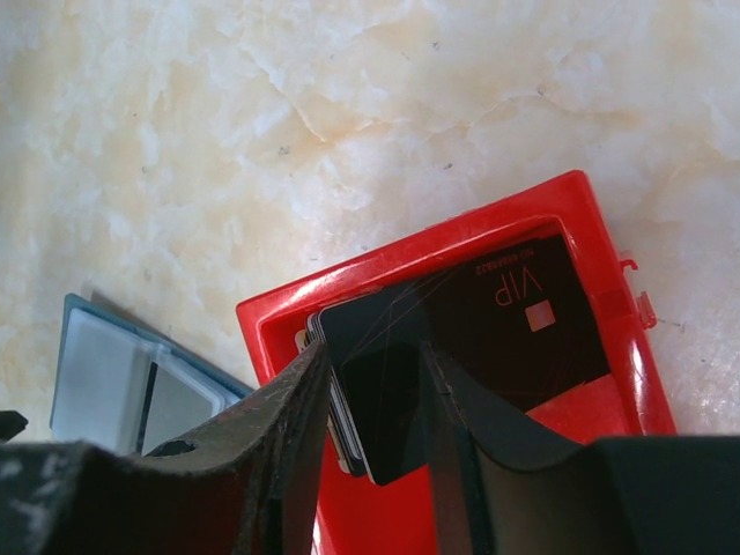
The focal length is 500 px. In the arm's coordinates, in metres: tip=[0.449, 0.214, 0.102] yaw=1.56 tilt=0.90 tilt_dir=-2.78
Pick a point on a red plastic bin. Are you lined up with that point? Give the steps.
Red plastic bin: at (374, 519)
Going straight down, the gripper lands at: (376, 349)
Gap right in the picture: about -0.010 m
Gap up in the picture: about -0.064 m
Picture right, in the arm's axes = (cos(yaw), sin(yaw)) = (cos(1.56), sin(1.56)) = (0.011, 1.000)
Picture up, in the arm's axes = (-sin(yaw), cos(yaw)) = (-1.000, 0.011)
Move = gap right * picture right + gap up * picture up = -0.010 * (0.011, 1.000) + (-0.064) * (-1.000, 0.011) = (0.064, -0.011) m
Target = tip + move = (0.449, 0.214) + (0.064, -0.011) = (0.513, 0.203) m
Length of the move = sqrt(0.064^2 + (-0.011)^2) = 0.065 m
Lined up (within 0.02 m)? 0.065 >= 0.02, so no
